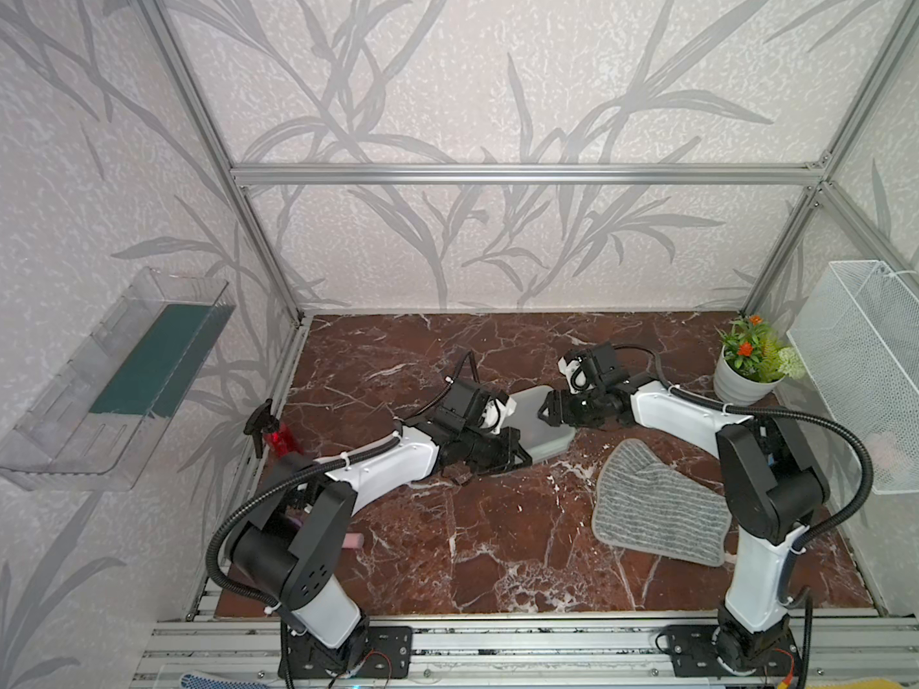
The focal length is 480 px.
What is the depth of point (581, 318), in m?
1.225
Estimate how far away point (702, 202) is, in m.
1.039
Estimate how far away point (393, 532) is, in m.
0.874
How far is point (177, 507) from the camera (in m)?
0.836
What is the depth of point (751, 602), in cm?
62.1
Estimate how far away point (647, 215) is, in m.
1.065
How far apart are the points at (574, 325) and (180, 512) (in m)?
0.906
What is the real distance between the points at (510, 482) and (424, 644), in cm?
31.0
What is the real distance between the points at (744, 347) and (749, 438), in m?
0.491
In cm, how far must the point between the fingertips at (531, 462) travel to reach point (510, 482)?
10.1
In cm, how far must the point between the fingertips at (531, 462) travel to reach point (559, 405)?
11.5
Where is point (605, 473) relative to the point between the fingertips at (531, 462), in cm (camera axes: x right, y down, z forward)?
15.1, 4.1, 8.1
